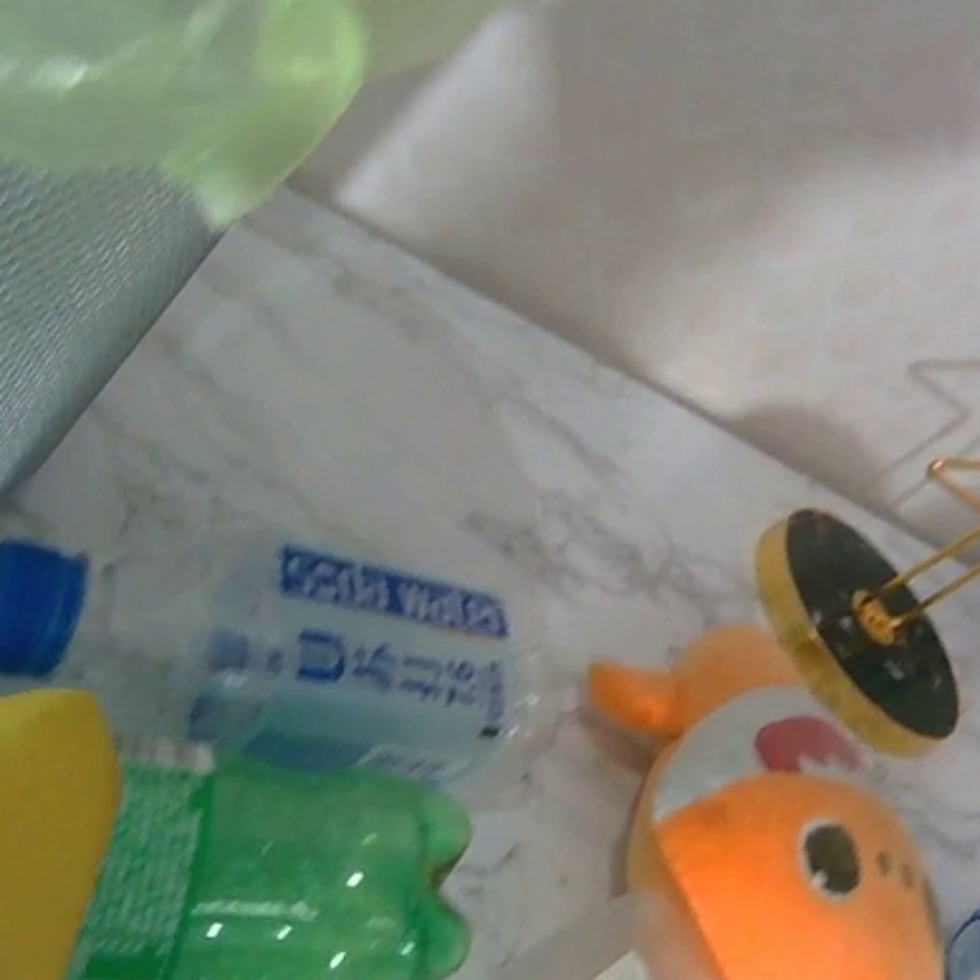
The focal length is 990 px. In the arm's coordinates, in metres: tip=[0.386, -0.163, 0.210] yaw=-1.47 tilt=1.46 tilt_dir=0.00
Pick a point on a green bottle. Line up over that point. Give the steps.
Green bottle: at (261, 885)
Where the gripper would land: below the image
Gap right in the image: about 0.024 m
Gap up in the image: about 0.050 m
Image right, in the arm's axes = (cos(yaw), sin(yaw)) = (cos(-1.47), sin(-1.47)) = (0.101, -0.995)
Image up, in the arm's axes = (-sin(yaw), cos(yaw)) = (0.995, 0.101)
Move = gap right * image right + gap up * image up = 0.024 * (0.101, -0.995) + 0.050 * (0.995, 0.101) = (0.052, -0.019) m
New position = tip + move = (0.386, -0.163) + (0.052, -0.019) = (0.438, -0.182) m
Length of the move = sqrt(0.052^2 + (-0.019)^2) = 0.055 m
Lined up before the move (within 0.02 m)? 0.055 >= 0.02, so no
